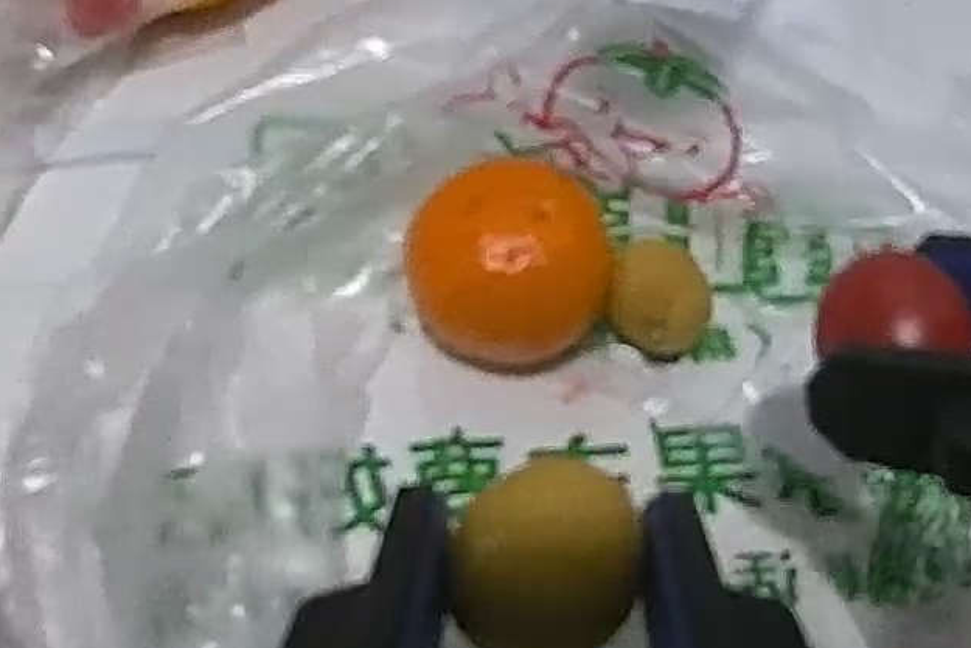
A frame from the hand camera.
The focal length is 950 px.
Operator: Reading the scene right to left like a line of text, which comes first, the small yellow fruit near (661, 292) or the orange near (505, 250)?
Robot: The small yellow fruit.
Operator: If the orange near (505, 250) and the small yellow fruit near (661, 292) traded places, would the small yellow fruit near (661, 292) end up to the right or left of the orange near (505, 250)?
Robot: Left.
